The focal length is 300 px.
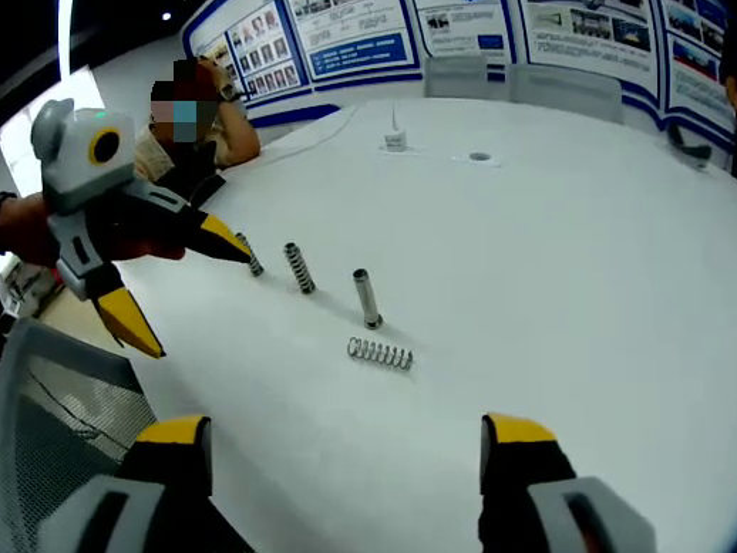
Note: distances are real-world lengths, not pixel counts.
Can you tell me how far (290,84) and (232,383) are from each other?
3306 millimetres

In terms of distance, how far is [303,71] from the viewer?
2454mm

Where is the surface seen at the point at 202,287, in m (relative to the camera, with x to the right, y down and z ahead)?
(-0.220, 0.015, 0.356)

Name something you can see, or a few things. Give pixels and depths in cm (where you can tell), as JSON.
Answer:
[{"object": "mesh chair", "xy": [57, 427]}, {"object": "loose spring", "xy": [380, 351], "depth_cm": 23.4}]

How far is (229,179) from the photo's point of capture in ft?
2.274

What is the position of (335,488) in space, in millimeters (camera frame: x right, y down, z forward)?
(-19, 138, 159)

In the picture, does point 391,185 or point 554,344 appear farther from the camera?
point 391,185

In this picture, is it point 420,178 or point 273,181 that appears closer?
point 420,178

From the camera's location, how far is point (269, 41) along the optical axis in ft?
7.670

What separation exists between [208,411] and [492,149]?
0.600m

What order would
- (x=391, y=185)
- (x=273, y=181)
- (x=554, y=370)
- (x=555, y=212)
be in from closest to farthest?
(x=554, y=370) → (x=555, y=212) → (x=391, y=185) → (x=273, y=181)

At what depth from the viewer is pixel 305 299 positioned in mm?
301

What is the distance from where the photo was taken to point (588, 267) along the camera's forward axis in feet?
0.827

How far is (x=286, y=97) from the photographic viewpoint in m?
2.816

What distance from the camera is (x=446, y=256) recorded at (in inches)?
12.07

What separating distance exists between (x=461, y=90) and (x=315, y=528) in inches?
83.36

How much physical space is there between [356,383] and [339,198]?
0.314 m

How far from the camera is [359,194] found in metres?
0.454
